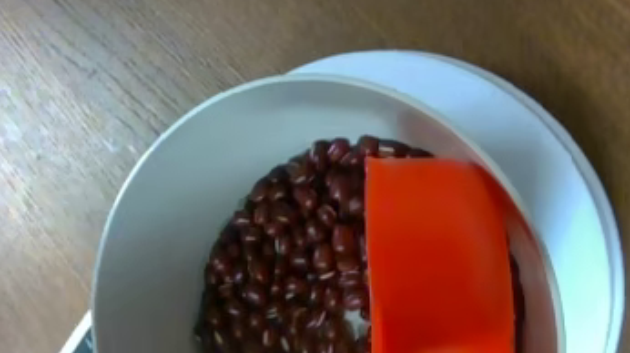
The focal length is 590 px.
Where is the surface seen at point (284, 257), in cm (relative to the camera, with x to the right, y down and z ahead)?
(-0.8, 2.4, 18.0)

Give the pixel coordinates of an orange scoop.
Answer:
(439, 288)

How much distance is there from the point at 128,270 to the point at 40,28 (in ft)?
0.56

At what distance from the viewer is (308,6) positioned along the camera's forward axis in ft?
0.77

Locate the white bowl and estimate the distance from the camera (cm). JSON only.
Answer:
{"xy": [152, 253], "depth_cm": 17.5}

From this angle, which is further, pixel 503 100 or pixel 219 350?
pixel 219 350

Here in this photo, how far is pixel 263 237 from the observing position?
184 mm

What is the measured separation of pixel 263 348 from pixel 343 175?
0.06 metres

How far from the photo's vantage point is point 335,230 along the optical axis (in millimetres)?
174

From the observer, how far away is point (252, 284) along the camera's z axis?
0.18 m

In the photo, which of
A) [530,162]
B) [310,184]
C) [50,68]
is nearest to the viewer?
[530,162]

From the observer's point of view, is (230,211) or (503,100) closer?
(503,100)

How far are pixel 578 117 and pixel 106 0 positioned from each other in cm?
20.7

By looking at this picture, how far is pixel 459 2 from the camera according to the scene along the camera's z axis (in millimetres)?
209

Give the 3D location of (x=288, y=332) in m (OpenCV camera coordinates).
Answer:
(-0.007, 0.047, 0.178)

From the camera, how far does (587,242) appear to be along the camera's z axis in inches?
6.07

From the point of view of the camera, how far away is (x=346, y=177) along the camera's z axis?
174mm

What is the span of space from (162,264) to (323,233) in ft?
0.15

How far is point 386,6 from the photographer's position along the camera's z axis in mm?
221
